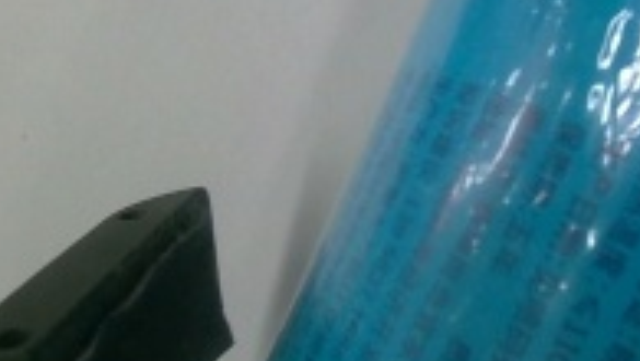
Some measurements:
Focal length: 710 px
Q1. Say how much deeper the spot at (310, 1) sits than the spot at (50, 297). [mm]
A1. 51 millimetres.

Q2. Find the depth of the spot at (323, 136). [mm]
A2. 117 millimetres.

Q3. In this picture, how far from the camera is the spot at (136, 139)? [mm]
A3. 128 millimetres.

